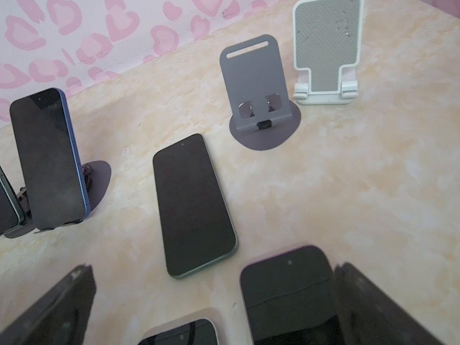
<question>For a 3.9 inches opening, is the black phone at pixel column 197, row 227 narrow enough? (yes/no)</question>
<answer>Yes.</answer>
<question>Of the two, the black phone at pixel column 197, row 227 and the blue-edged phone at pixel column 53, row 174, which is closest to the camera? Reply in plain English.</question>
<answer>That's the black phone.</answer>
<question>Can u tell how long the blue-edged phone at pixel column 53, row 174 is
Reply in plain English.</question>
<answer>Around 5.7 inches, longest side.</answer>
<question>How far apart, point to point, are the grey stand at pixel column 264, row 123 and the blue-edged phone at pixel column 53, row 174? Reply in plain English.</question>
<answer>Straight line: 9.6 inches.</answer>
